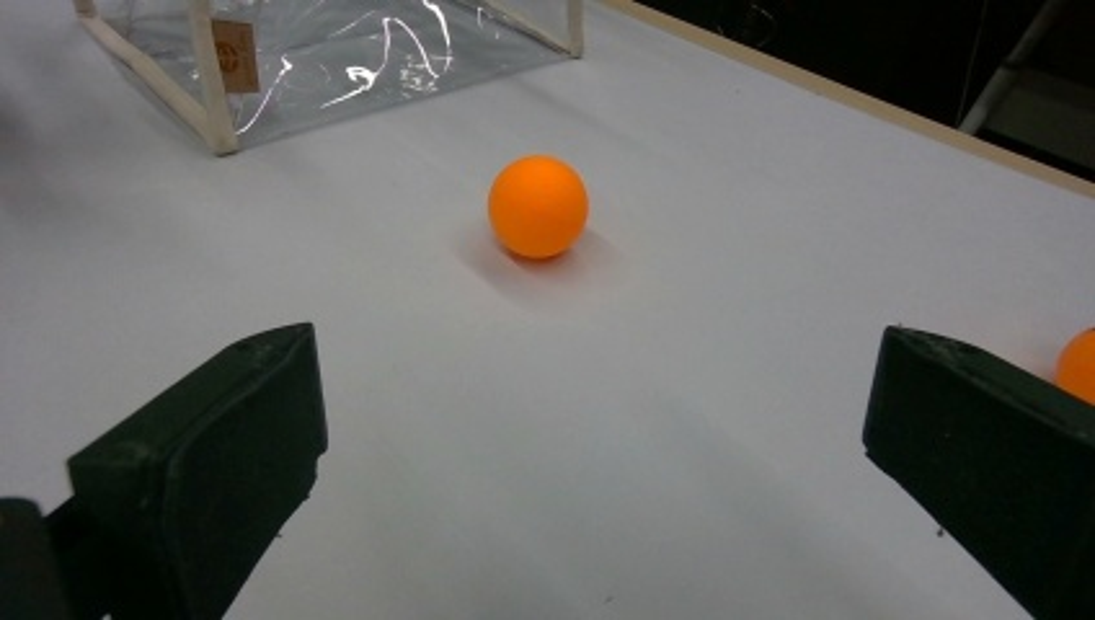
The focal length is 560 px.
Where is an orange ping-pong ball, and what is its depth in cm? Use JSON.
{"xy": [538, 205], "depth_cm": 20.9}
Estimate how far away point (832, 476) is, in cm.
17.5
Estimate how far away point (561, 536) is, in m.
0.154
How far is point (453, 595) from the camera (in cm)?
14.0
